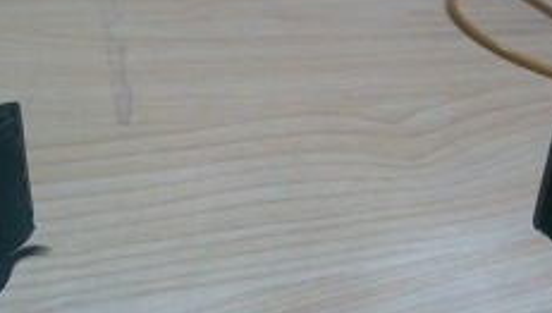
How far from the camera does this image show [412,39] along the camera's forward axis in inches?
12.13

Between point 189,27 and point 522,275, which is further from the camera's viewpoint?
point 189,27

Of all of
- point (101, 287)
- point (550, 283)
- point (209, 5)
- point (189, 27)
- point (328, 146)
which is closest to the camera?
point (101, 287)

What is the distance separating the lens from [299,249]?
0.588ft

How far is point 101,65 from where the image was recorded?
0.251 meters

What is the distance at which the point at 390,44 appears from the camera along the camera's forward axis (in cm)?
30.2

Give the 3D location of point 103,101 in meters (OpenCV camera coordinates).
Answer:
(-0.078, -0.025, 0.228)

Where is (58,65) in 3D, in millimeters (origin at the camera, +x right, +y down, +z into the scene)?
(-108, -45, 246)

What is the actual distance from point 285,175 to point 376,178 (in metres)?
0.036

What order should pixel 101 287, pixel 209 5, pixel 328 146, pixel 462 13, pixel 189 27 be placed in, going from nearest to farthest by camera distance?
pixel 101 287 → pixel 328 146 → pixel 189 27 → pixel 209 5 → pixel 462 13

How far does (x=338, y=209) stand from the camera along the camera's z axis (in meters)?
0.196

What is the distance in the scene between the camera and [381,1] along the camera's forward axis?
34.7cm

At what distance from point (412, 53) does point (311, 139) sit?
0.105m

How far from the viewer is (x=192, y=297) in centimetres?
16.0

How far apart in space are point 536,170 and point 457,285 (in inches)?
3.13

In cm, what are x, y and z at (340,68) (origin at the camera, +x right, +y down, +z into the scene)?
(3.4, -4.7, 27.3)

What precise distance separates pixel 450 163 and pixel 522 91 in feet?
0.271

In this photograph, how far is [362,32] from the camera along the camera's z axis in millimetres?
309

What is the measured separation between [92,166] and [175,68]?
0.079 meters

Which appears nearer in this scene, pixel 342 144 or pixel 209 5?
pixel 342 144

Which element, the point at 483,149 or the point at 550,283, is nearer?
the point at 550,283

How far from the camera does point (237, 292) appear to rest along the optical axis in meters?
0.163

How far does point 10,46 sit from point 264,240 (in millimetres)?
175
